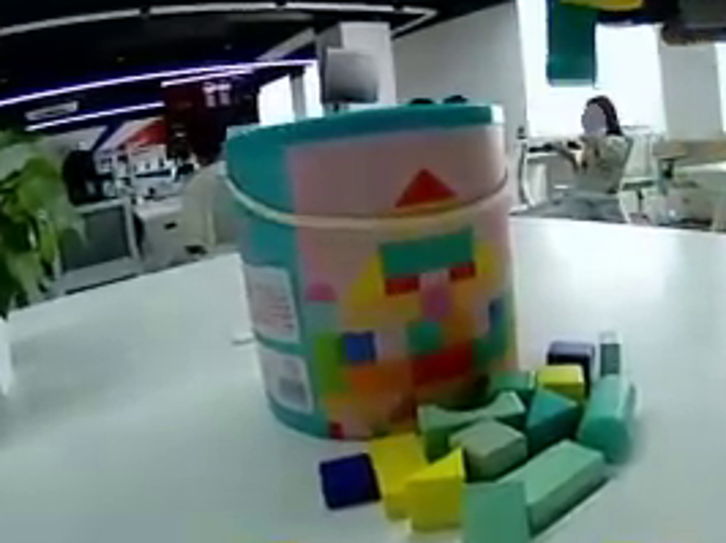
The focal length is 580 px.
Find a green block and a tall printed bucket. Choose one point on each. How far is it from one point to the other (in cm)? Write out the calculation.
Green block: pixel (495, 514), depth: about 24.8 cm
Tall printed bucket: pixel (375, 241), depth: about 32.5 cm
Offset in the image plane: about 14.4 cm
Depth offset = 32.5 - 24.8 = 7.7 cm
Distance = sqrt(offset in the image plane^2 + depth offset^2) = sqrt(14.4^2 + 7.7^2) = 16.3 cm
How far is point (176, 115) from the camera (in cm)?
320.6
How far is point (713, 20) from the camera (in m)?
0.26
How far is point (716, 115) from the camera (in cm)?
435.5
